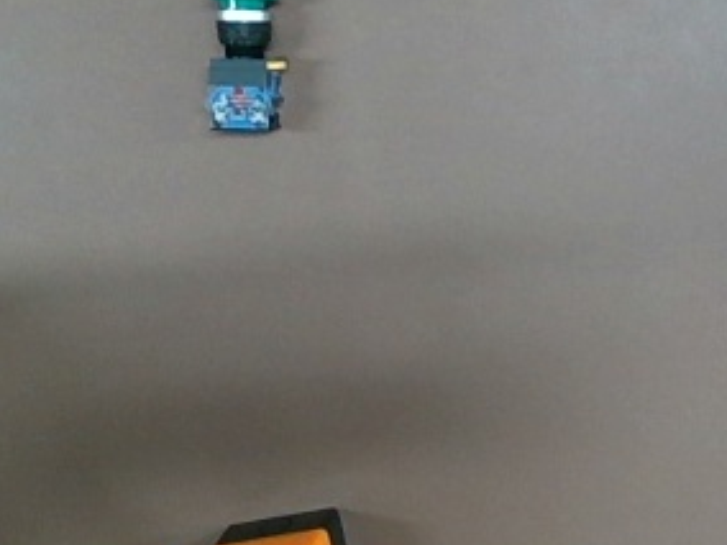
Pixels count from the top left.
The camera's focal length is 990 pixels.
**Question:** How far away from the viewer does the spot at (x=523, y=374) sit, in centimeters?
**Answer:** about 57.7cm

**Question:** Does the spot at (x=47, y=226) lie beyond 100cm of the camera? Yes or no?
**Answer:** no

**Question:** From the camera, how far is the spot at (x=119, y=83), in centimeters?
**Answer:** about 59.4cm

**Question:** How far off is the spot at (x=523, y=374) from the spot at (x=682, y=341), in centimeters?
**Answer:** about 9.4cm

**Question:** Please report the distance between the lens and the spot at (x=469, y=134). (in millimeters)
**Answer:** about 559mm

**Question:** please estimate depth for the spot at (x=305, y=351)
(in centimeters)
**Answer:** about 60.1cm

